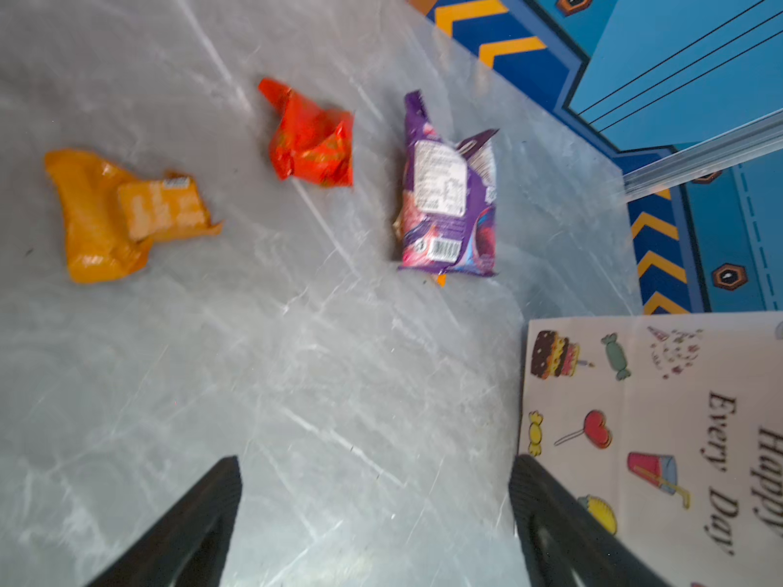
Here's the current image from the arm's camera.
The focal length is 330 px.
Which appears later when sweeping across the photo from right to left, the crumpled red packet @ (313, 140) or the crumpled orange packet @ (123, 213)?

The crumpled orange packet.

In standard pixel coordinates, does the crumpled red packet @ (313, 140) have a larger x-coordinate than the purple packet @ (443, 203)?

No.

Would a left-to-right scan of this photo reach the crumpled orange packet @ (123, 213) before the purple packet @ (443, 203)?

Yes.

